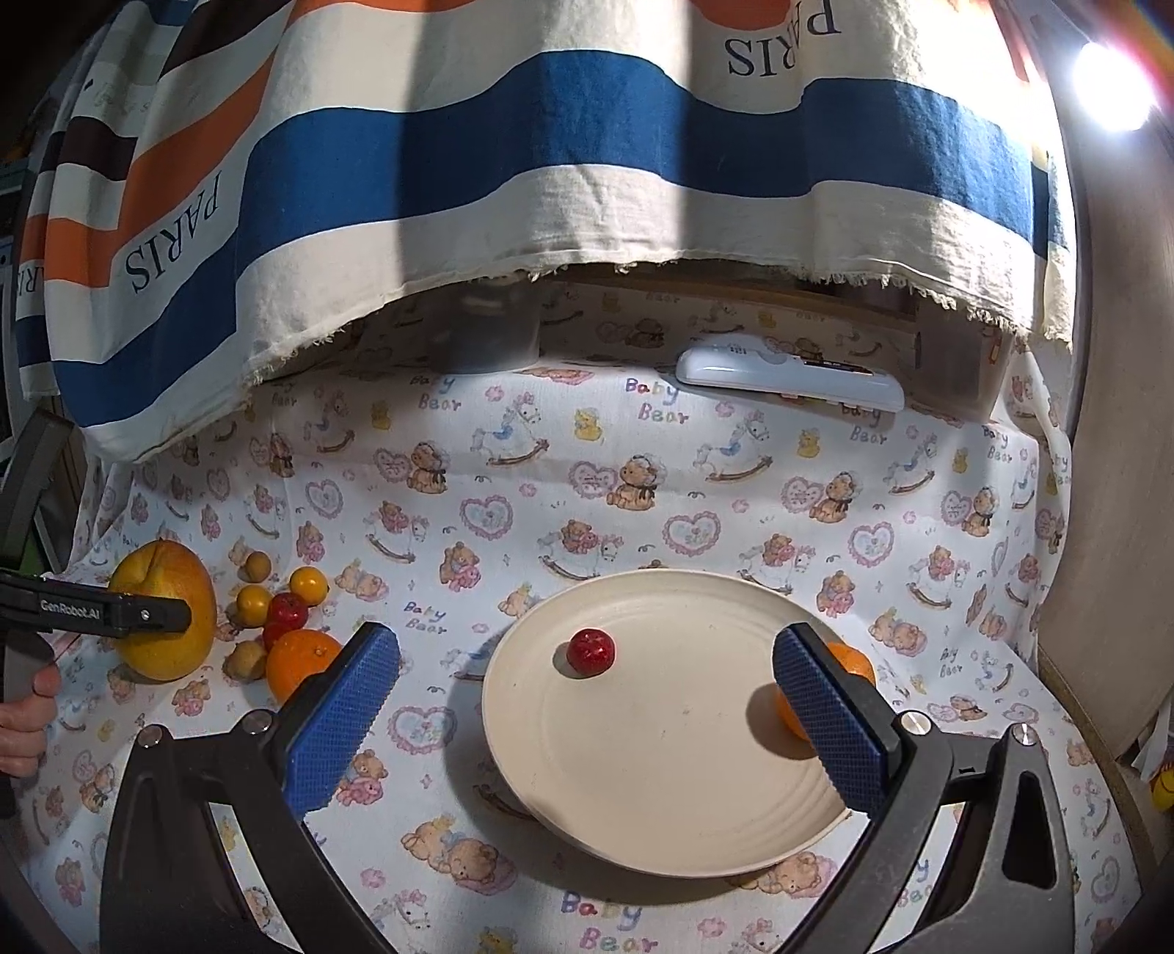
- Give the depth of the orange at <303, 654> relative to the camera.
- ~18.1 centimetres
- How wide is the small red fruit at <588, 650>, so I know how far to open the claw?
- ~2.6 centimetres
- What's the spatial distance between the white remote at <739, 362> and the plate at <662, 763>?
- ~21.2 centimetres
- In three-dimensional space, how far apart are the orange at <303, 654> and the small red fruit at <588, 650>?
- ~14.9 centimetres
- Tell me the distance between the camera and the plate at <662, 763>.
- ~17.8 centimetres
